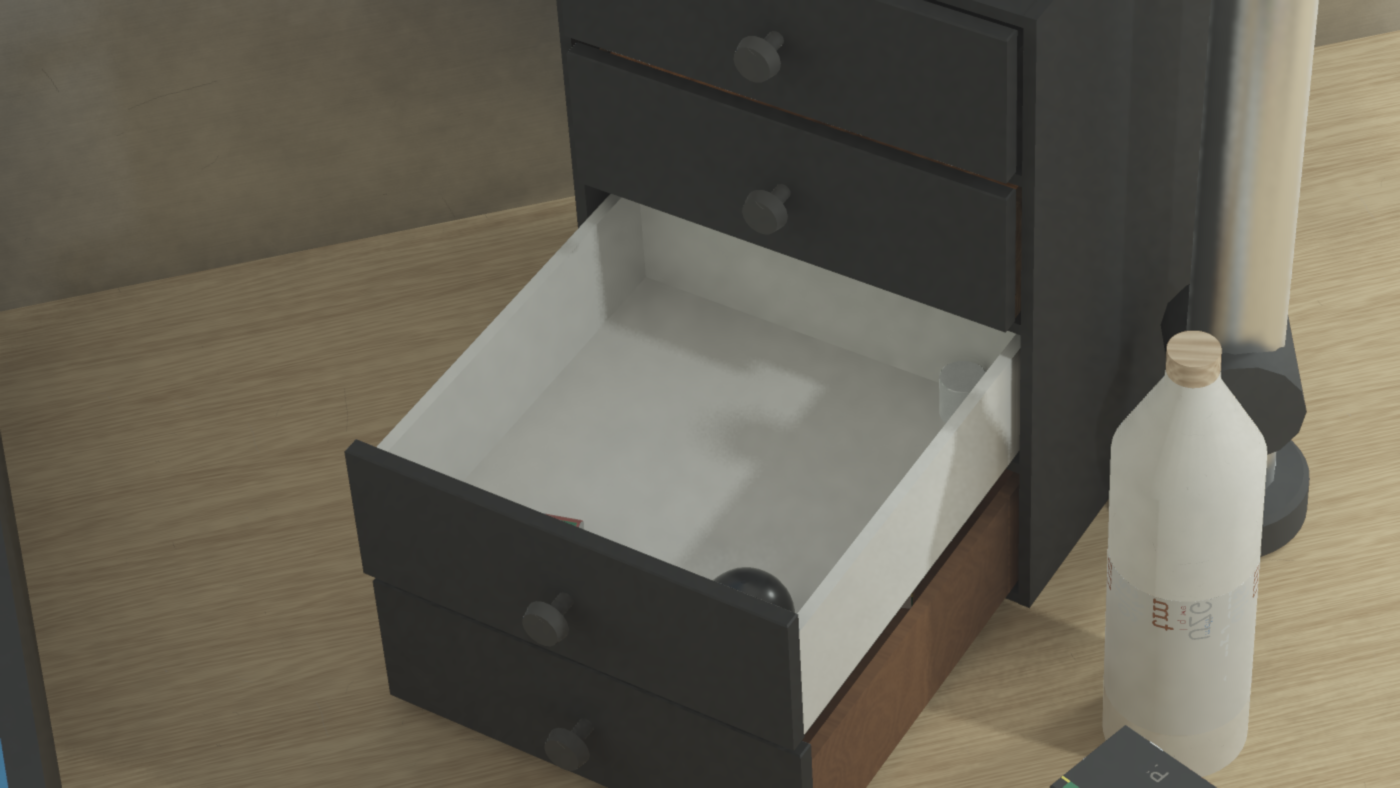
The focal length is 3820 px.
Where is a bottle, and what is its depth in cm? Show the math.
Pixel: (1184, 562)
Opposite edges: (1108, 547), (1259, 557)
Span in the image = √((1259 - 1108)² + (557 - 547)²) = 151 px
True span ≈ 8.6 cm
Distance from the camera = focal length × true span / span in the image = 3820 × 8.6 / 151 = 217.6 cm
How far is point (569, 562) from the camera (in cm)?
216.5
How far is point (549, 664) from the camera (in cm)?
225.2
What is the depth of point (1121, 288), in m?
2.359
